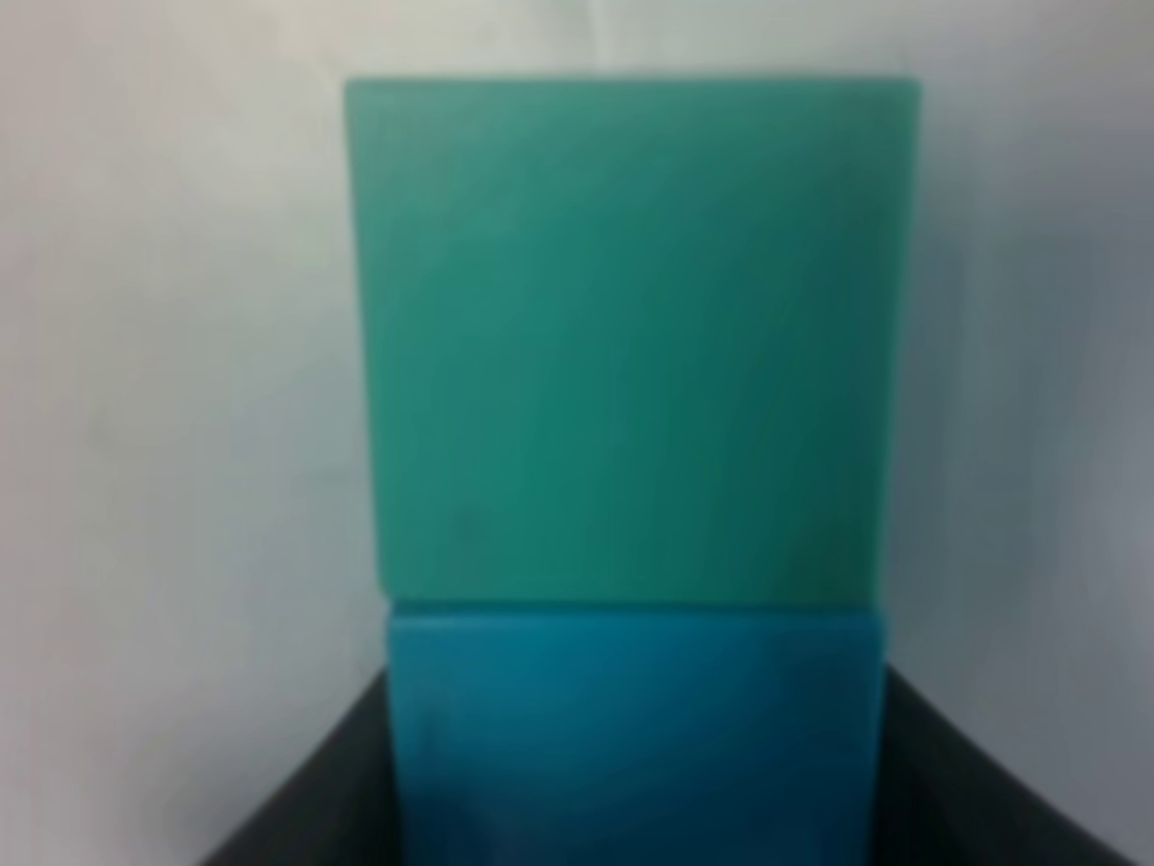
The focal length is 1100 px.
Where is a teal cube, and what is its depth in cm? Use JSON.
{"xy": [626, 334], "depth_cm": 9.2}
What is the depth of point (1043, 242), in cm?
11.4
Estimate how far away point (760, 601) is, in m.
0.099
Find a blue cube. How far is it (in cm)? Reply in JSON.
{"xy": [630, 722], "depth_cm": 10.2}
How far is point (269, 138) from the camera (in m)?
0.109
